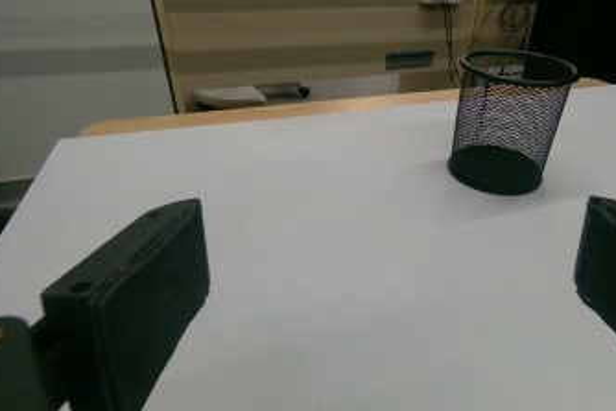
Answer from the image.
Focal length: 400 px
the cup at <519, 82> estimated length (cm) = 12.8
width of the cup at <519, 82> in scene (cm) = 7.4
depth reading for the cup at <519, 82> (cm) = 28.2
